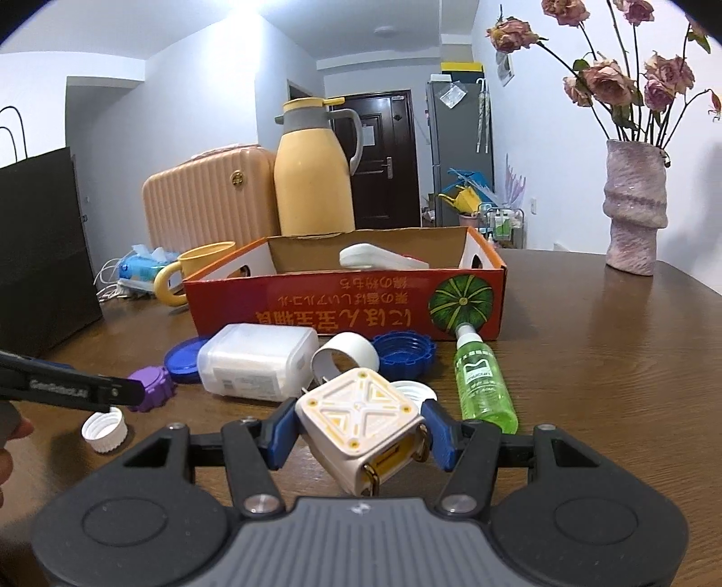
**Quick one: depth of the charger @ [361, 422] (metres)?**
Roughly 0.12 metres

**Of the two, the spot at [441, 68] and the spot at [452, 273], which one is farther back?**
The spot at [441, 68]

**the depth at the box @ [346, 301] (metres)?**
Roughly 0.30 metres

**With the spot at [469, 167] as zero, what's the depth of the spot at [413, 72] (metres)?**
Roughly 0.93 metres

**The spot at [553, 503] is how far from the camera (metres)?**
Roughly 0.05 metres

